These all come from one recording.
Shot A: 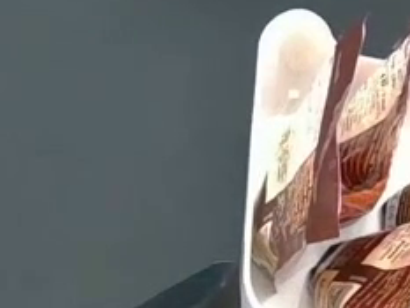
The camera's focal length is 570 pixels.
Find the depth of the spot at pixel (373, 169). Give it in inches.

8.2 inches.

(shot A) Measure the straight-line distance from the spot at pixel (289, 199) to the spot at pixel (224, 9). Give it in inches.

6.9 inches.

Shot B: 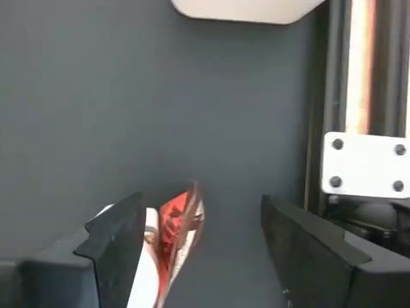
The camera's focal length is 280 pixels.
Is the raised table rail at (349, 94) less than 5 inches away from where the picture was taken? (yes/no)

No.

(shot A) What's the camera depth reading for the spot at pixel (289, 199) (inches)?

7.7 inches.

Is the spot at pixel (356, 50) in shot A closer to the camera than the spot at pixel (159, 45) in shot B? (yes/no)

Yes.

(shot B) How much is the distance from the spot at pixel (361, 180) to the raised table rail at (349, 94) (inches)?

2.9 inches.

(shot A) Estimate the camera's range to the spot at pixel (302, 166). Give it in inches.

7.6 inches.

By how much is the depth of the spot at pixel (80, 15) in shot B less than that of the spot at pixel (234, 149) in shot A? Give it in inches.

2.9 inches.

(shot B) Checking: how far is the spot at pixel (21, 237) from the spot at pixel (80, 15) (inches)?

7.7 inches.

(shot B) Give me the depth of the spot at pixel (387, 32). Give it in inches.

9.8 inches.

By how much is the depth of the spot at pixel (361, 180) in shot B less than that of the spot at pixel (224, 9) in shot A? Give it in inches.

4.1 inches.

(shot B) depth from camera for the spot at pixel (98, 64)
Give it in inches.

9.1 inches.

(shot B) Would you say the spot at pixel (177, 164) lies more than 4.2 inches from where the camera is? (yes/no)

Yes.

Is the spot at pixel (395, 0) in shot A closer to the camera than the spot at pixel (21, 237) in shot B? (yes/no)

No.

